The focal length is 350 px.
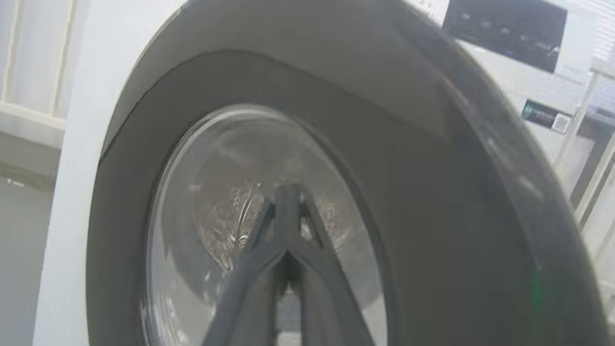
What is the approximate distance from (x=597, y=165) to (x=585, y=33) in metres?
1.032

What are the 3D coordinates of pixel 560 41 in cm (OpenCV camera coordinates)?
(28.8, -14.9, 38.5)

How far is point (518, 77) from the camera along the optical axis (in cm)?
38.2

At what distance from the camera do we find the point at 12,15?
103.4 cm

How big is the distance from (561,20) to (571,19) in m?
0.014

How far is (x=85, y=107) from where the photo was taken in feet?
1.284

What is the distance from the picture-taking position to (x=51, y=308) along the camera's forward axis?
0.459 meters

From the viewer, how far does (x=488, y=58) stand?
1.231ft

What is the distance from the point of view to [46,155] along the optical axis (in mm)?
1215

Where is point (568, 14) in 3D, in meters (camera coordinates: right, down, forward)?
(0.299, -0.181, 0.383)

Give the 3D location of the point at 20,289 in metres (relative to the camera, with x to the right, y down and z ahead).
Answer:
(-0.633, 0.258, 0.764)

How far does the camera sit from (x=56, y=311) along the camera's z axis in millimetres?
460

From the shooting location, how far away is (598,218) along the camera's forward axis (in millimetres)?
1254

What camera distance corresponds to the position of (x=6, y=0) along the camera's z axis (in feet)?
3.332
